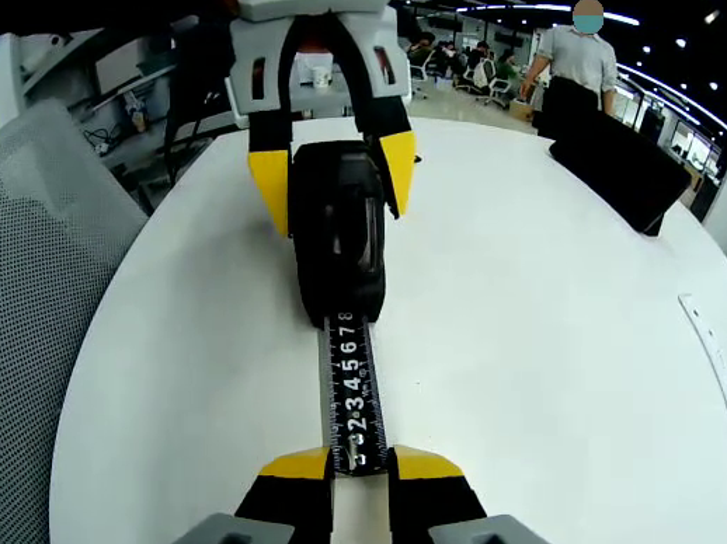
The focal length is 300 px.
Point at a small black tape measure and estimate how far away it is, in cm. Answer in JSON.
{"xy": [358, 442], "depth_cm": 11.7}
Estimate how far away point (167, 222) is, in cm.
25.3
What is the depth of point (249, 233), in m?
0.229
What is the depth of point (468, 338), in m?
0.163
